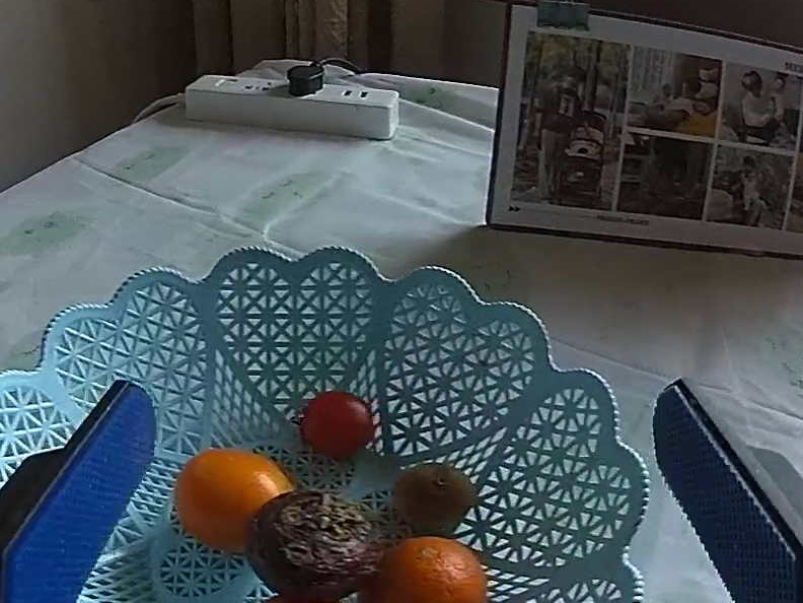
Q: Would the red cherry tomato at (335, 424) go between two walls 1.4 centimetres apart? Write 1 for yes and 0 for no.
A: 0
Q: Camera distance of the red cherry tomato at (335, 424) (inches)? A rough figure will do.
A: Roughly 9 inches.
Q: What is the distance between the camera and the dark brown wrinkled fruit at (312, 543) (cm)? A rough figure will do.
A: 15 centimetres.
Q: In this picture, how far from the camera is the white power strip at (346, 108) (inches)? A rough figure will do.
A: Approximately 20 inches.
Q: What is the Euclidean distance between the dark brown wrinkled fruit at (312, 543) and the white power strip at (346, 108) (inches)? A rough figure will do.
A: ~16 inches
